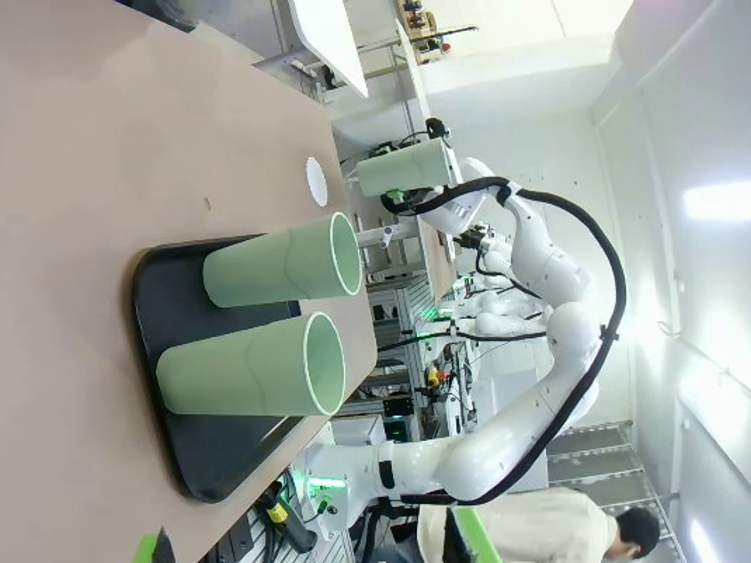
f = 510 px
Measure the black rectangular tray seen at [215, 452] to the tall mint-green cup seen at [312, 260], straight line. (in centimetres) 22.6 cm
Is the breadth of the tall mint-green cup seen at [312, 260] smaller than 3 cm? no
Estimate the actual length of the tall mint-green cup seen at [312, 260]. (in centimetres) 17.0 cm
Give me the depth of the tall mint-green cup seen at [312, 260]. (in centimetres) 48.6 cm
